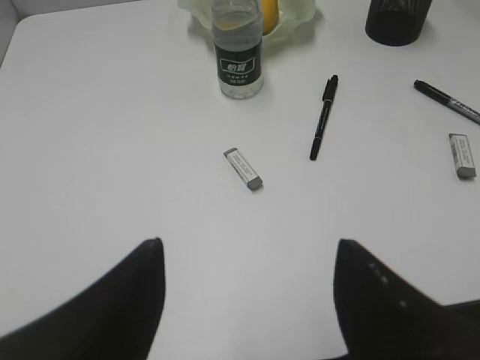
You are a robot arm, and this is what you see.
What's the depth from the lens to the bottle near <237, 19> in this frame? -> The camera is 405 mm from the bottle near <237, 19>.
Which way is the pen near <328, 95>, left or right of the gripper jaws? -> I'd say right.
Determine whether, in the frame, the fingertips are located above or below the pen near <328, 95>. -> In the frame, the fingertips are below the pen near <328, 95>.
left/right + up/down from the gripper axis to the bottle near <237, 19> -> The in-plane displacement from the gripper axis to the bottle near <237, 19> amounts to 8 mm to the left and 77 mm up.
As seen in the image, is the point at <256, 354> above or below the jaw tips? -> The point at <256, 354> appears below the jaw tips in the image.
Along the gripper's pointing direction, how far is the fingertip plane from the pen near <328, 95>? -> 369 mm or so.
